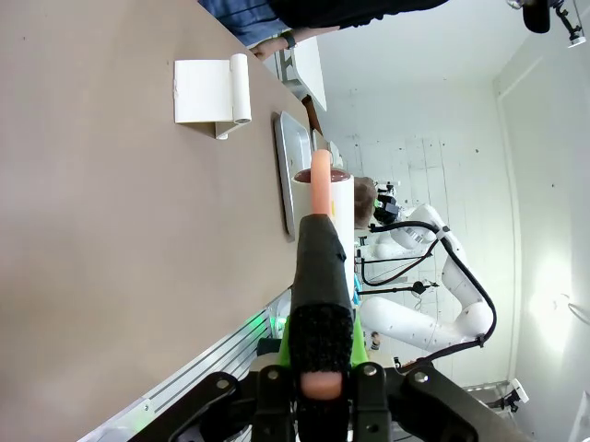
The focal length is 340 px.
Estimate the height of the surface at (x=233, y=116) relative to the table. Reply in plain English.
Relative to the table, the height of the surface at (x=233, y=116) is 73 millimeters.
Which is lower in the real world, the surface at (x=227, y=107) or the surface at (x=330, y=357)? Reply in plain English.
Of the surface at (x=227, y=107) and the surface at (x=330, y=357), the surface at (x=227, y=107) is lower.
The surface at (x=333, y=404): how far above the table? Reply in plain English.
Measured up from the table, the surface at (x=333, y=404) is at 256 millimeters.
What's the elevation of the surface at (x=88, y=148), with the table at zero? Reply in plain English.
Measured up from the table, the surface at (x=88, y=148) is at 0 millimeters.
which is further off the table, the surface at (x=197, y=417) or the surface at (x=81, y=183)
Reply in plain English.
Of the surface at (x=197, y=417) and the surface at (x=81, y=183), the surface at (x=197, y=417) is higher.
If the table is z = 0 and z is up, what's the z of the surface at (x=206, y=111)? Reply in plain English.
The surface at (x=206, y=111) is 39 millimeters above the table.
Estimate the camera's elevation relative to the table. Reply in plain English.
The camera is 279 millimeters above the table.
